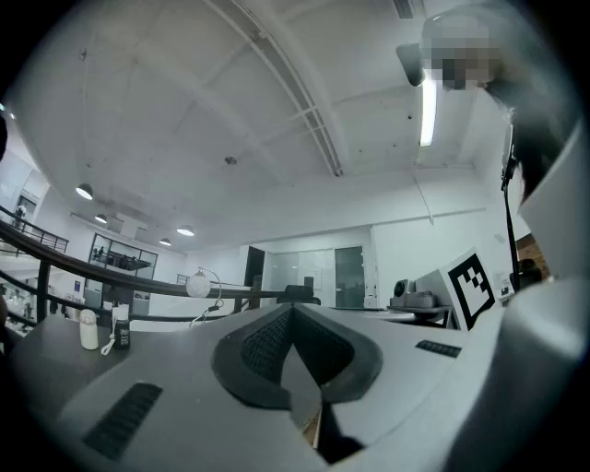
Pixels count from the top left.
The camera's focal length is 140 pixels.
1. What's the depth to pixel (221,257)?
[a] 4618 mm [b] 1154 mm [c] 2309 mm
a
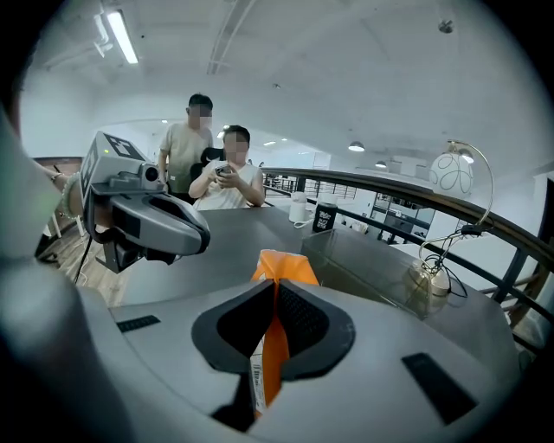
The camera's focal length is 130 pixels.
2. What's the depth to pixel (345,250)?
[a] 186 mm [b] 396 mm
b
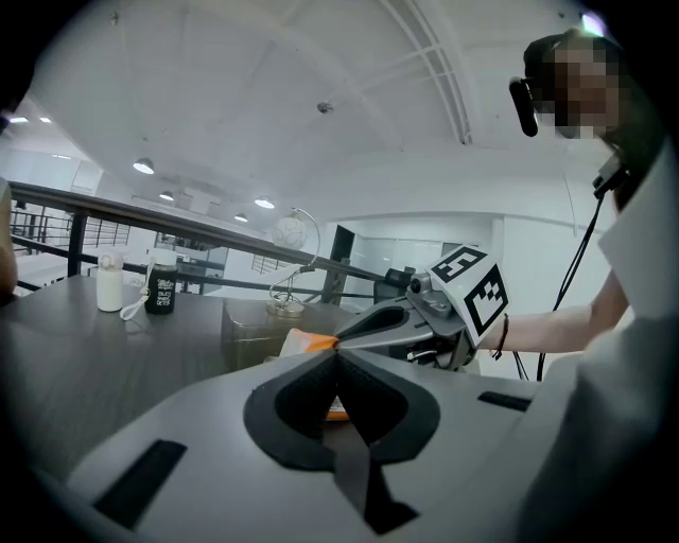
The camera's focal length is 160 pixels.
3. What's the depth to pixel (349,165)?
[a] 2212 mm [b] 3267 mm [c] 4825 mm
b
